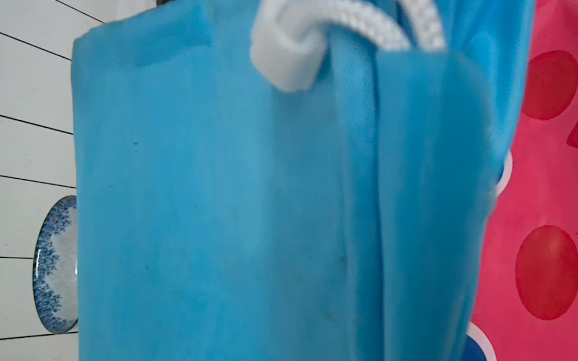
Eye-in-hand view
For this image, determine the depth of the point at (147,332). about 158 mm
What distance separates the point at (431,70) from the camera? about 59 mm
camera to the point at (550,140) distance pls about 158 mm
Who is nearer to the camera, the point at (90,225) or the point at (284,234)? the point at (284,234)
